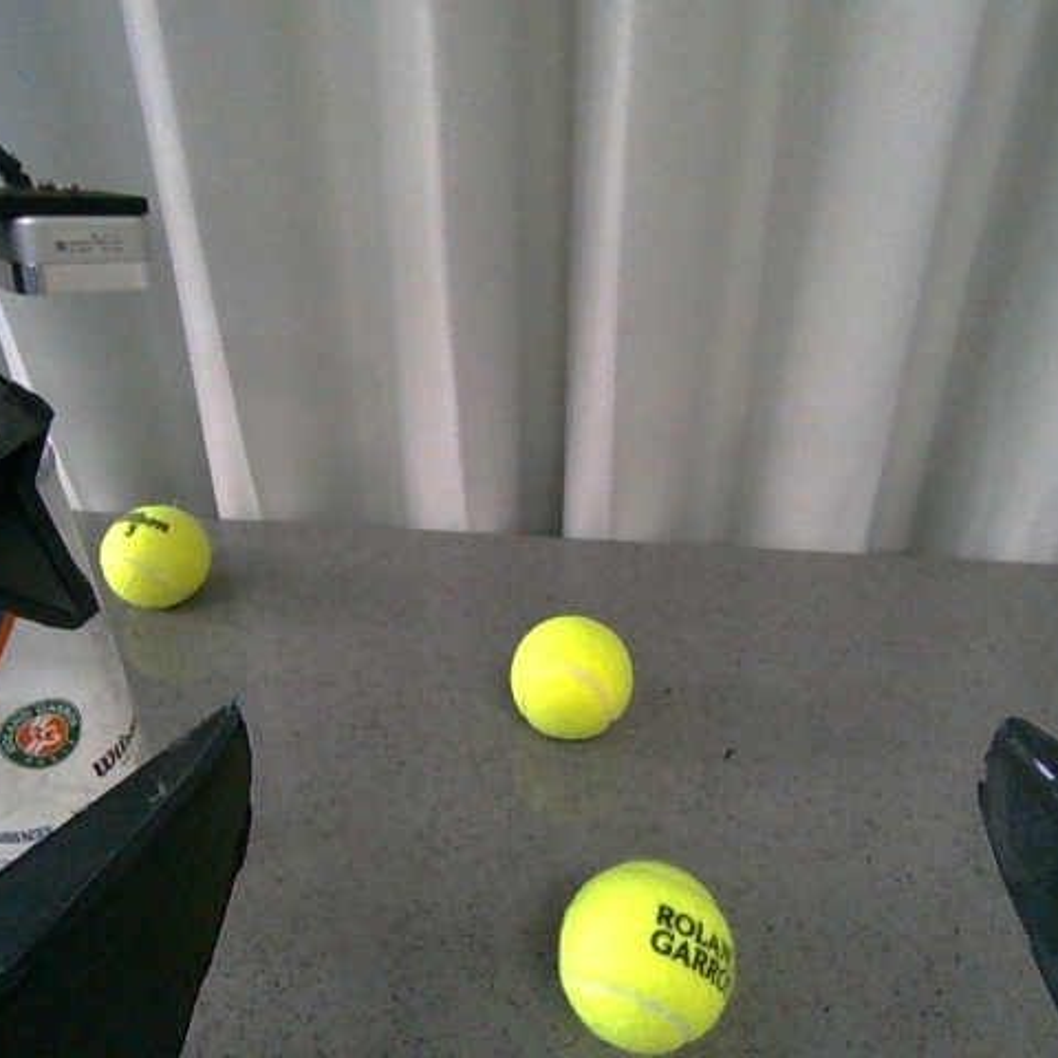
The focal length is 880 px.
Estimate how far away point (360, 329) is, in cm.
64.5
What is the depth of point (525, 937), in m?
0.387
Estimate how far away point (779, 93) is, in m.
0.533
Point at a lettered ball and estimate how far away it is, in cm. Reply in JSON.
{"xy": [155, 556], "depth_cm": 56.9}
